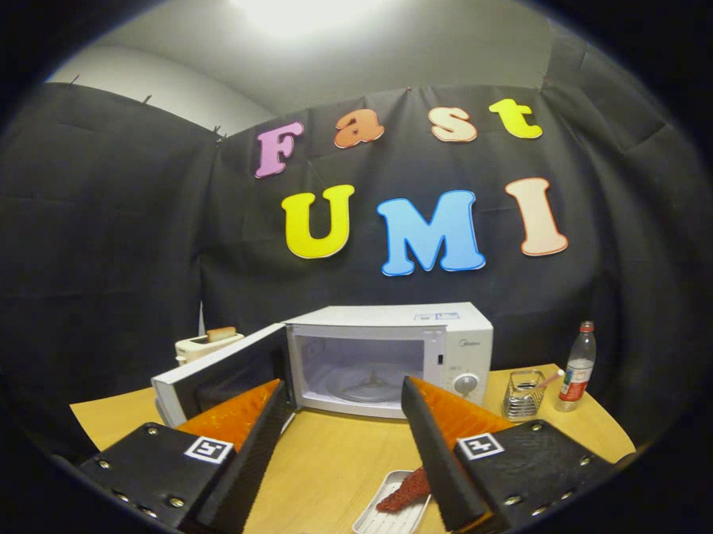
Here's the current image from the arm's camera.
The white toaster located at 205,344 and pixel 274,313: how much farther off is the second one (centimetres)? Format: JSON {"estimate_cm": 40.2}
